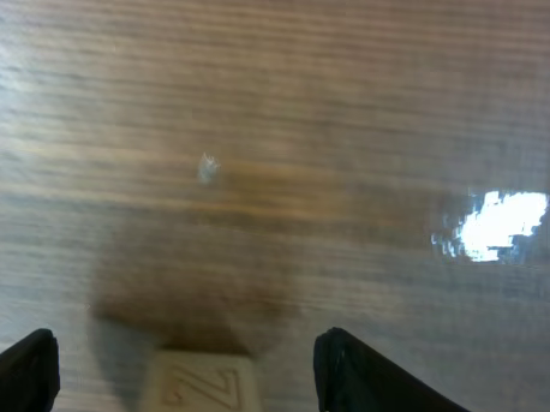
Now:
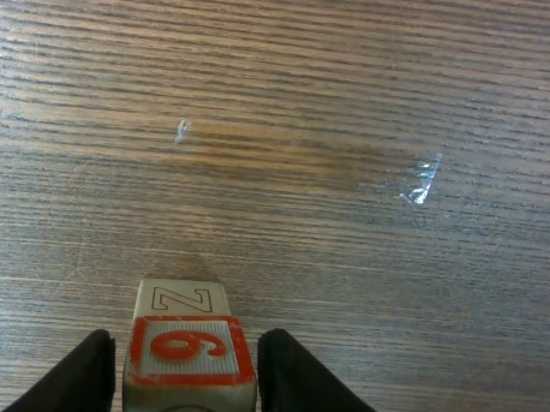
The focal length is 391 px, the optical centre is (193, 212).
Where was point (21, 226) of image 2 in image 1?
[11, 285]
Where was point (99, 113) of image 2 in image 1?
[106, 151]
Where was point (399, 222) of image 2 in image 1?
[487, 290]
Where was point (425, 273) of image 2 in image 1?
[524, 356]
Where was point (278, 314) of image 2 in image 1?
hidden
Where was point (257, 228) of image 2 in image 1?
[301, 294]
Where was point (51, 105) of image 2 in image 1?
[49, 142]
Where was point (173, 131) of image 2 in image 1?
[196, 173]
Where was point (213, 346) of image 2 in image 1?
out of view
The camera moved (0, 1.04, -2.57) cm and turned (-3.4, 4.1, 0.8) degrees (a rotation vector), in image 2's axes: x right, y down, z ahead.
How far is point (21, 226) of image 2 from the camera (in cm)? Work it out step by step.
Match in image 1: (11, 285)
Lens distortion: small
Corrected for the turn = (11, 285) rotated by (3.4, -4.1, -0.8) degrees = (-21, 266)
Shift in x = -21 - 21 = -42 px
Pixels from centre = -21 - 193 = -214 px
Depth = (focal length · move right - pixels from centre · move ahead) / shift = (391 · 0 - (-214) · (-2.57)) / (-42) = (0 - 549.98) / (-42) = -549.98 / (-42) = 13.1 cm
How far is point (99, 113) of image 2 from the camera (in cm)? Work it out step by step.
Match in image 1: (106, 151)
Lens distortion: small
Corrected for the turn = (106, 151) rotated by (3.4, -4.1, -0.8) degrees = (74, 127)
Shift in x = 74 - 99 = -25 px
Pixels from centre = 74 - 193 = -119 px
Depth = (focal length · move right - pixels from centre · move ahead) / shift = (391 · 0 - (-119) · (-2.57)) / (-25) = (0 - 305.83) / (-25) = -305.83 / (-25) = 12.2 cm
